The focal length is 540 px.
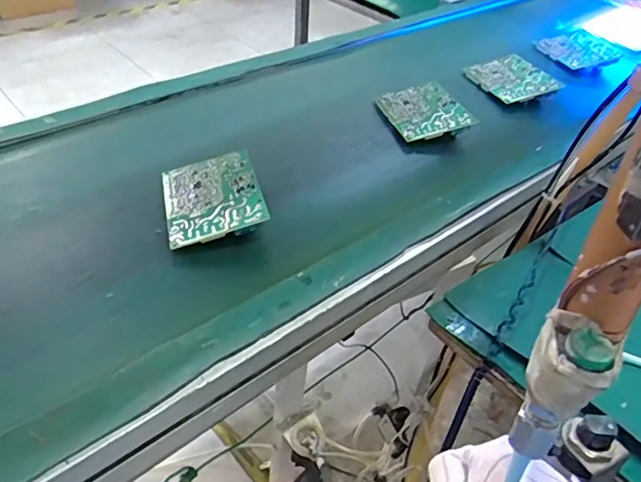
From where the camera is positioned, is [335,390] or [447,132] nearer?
[447,132]

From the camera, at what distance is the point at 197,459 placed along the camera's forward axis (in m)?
1.134

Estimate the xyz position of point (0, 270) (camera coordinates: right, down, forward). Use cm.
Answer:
(-30.0, 2.8, 51.0)

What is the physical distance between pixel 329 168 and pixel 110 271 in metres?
0.306

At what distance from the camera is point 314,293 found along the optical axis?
49.0cm

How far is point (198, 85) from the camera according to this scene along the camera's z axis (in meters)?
0.792

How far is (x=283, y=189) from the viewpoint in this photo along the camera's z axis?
66.1 cm

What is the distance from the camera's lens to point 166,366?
0.424 m

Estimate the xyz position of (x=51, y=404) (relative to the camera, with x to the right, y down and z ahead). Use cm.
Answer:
(-19.4, 11.8, 39.3)

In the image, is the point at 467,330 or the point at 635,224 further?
the point at 467,330

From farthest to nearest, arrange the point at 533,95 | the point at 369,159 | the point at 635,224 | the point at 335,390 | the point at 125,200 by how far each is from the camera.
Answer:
1. the point at 335,390
2. the point at 533,95
3. the point at 369,159
4. the point at 125,200
5. the point at 635,224

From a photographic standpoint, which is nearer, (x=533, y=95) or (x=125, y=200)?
(x=125, y=200)

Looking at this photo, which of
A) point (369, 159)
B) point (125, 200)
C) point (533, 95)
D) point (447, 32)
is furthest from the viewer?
point (447, 32)

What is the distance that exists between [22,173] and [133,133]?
0.136 meters

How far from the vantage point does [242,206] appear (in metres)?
0.549

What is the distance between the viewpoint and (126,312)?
47.1 cm

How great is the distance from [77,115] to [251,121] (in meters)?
0.224

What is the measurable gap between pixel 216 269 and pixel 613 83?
31.93 inches

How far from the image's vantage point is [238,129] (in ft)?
2.340

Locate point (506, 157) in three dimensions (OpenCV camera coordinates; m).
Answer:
(0.240, -0.107, 0.700)

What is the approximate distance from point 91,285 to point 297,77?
487 mm

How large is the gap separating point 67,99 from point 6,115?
0.243 metres

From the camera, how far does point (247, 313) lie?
472 millimetres
